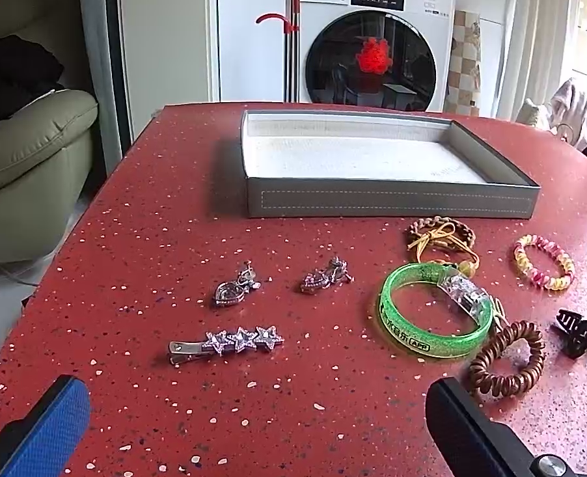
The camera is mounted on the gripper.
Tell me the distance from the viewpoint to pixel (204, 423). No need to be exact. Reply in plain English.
The depth is 176 millimeters.
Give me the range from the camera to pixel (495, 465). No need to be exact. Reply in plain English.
Pixel (495, 465) sits about 68 millimeters away.
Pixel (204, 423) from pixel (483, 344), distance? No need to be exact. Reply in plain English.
roughly 168 millimeters
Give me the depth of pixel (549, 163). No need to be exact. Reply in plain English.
The camera is 528 millimeters from pixel (549, 163).
